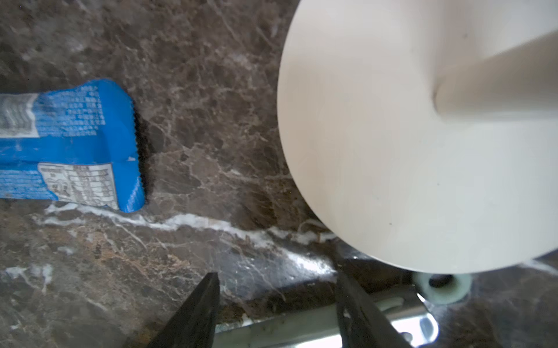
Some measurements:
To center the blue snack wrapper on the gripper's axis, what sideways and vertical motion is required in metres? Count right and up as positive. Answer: -0.10, 0.05
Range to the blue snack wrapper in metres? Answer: 0.10
